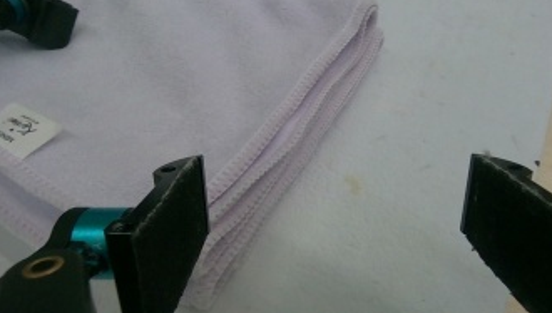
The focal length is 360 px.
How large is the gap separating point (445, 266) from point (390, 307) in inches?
1.12

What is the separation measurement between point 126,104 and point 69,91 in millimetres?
36

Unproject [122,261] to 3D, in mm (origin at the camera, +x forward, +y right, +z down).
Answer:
(67, -28, 19)

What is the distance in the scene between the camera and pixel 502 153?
0.172m

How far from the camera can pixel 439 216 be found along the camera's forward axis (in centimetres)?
15.2

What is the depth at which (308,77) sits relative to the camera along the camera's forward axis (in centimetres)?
17.4

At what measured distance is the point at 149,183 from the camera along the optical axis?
0.518 feet

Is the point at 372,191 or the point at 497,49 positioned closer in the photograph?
the point at 372,191

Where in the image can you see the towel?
(186, 72)

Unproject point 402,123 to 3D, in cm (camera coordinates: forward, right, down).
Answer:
(18.7, 6.6, -1.8)

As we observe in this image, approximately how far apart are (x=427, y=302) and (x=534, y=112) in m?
0.127

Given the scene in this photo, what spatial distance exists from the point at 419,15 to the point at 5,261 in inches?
10.72

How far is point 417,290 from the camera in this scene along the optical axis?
133 millimetres

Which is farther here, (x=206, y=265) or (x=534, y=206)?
(x=206, y=265)

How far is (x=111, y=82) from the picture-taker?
20.5 cm

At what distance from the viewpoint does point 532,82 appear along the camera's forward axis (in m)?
0.203

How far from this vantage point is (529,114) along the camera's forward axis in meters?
0.187

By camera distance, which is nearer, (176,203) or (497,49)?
(176,203)
